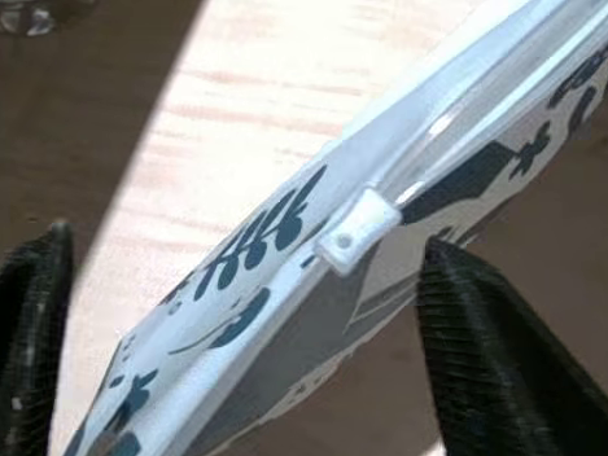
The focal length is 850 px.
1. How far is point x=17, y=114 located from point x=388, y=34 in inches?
6.1 inches
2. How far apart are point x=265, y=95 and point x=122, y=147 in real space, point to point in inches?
2.4 inches
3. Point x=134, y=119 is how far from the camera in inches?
13.2 inches
